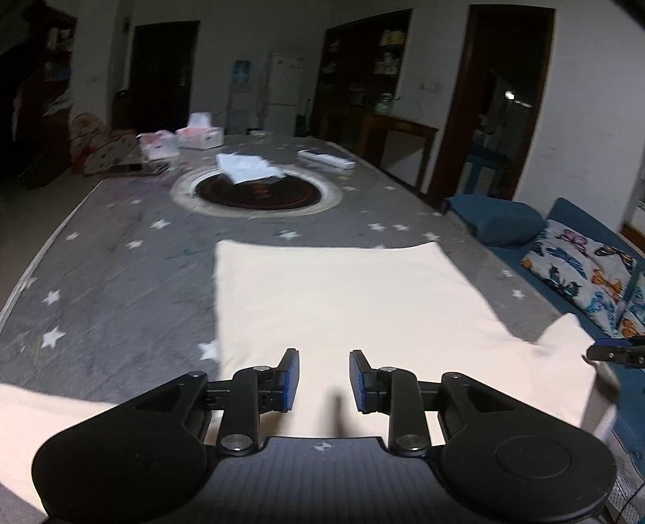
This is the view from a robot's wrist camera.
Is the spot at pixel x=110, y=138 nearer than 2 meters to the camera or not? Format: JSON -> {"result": false}
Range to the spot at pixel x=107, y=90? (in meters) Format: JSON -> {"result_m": 2.43}
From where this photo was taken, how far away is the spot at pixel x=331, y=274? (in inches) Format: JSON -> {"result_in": 12}
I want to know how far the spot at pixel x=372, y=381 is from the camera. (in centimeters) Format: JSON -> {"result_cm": 11}
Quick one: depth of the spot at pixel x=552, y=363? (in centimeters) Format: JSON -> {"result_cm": 25}
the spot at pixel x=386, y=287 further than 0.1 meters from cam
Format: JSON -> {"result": true}
